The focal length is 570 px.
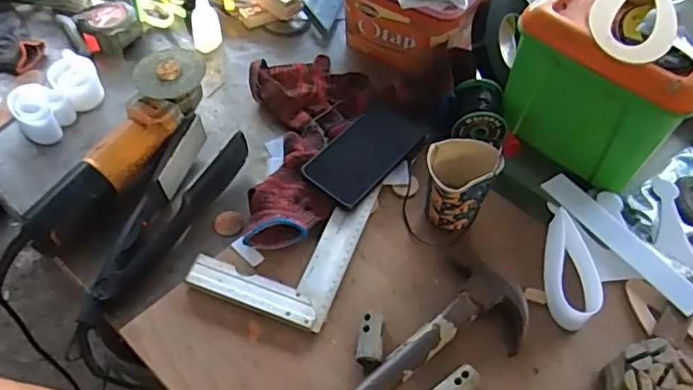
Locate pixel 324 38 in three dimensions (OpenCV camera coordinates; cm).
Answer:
(-3.5, -24.5, 88.9)

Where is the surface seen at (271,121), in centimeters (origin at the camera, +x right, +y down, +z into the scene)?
(-10.3, -10.0, 77.5)

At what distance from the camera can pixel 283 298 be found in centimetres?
57.7

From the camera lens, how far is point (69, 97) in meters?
0.726

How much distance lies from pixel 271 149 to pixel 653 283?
0.478 meters

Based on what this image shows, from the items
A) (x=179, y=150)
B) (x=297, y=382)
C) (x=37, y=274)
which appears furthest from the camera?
(x=37, y=274)

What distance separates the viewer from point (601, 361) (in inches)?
22.54

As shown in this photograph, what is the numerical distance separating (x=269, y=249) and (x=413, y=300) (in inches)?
6.58

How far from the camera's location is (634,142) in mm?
640

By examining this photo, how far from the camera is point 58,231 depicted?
608 millimetres

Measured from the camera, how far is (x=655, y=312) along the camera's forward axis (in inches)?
23.62

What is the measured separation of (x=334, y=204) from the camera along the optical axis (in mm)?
657

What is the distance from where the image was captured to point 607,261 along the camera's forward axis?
631 mm

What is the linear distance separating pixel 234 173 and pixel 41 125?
251 mm

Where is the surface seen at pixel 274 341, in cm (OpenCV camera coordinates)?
(-7.3, 14.8, 57.0)

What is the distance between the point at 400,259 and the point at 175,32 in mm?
516

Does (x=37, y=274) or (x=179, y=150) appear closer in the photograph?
(x=179, y=150)

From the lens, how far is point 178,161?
665 mm

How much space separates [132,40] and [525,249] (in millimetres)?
628

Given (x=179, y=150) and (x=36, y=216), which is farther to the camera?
(x=179, y=150)

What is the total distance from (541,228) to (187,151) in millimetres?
432

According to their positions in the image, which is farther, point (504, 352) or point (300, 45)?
point (300, 45)

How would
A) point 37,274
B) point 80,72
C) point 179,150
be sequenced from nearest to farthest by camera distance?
1. point 179,150
2. point 80,72
3. point 37,274
